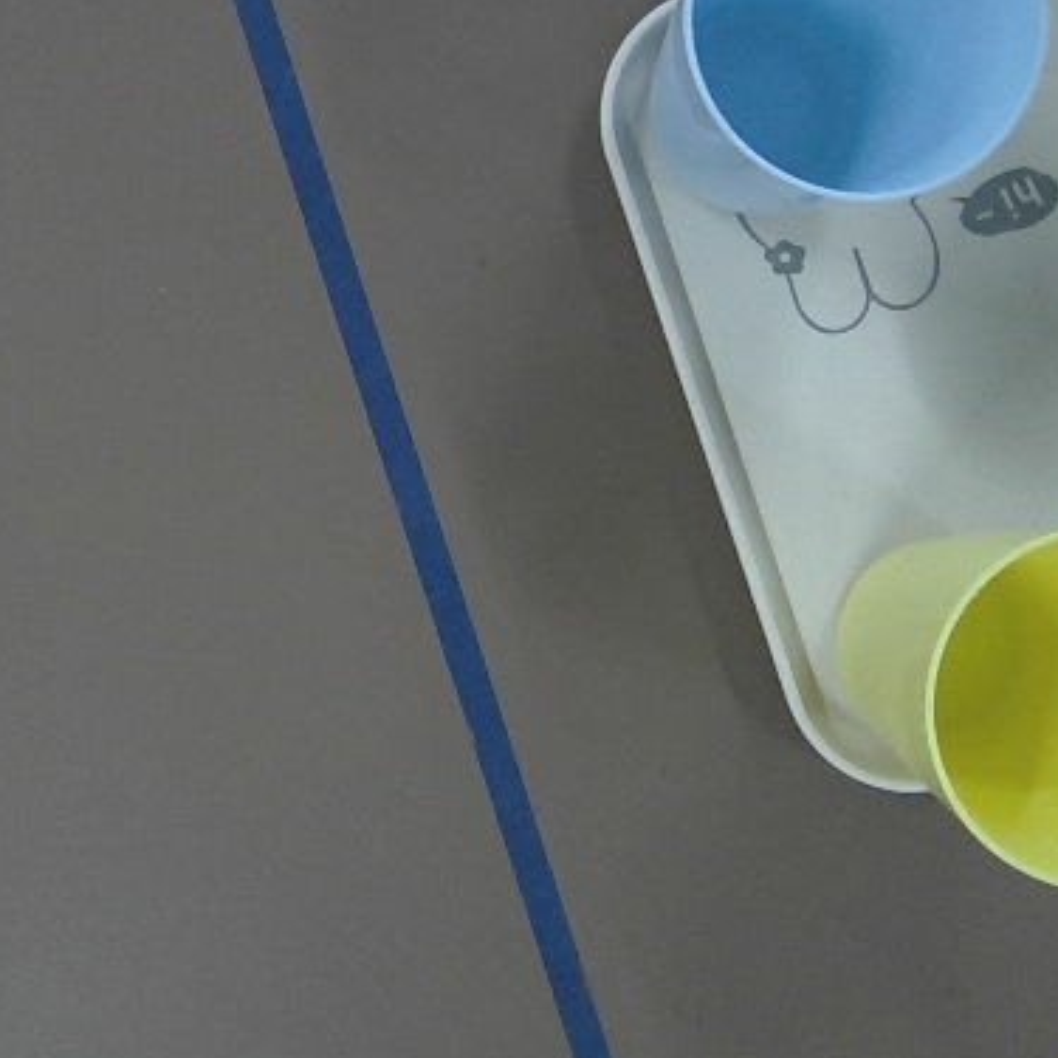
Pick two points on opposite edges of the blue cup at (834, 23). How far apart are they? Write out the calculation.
True size ≈ 8.0 cm
Edge pixels: (668, 41), (1047, 1)
Apparent size = √((1047 - 668)² + (41 - 1)²) = 381 px
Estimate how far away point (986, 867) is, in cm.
35.7
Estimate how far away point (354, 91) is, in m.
0.358
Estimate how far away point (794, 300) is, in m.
0.357
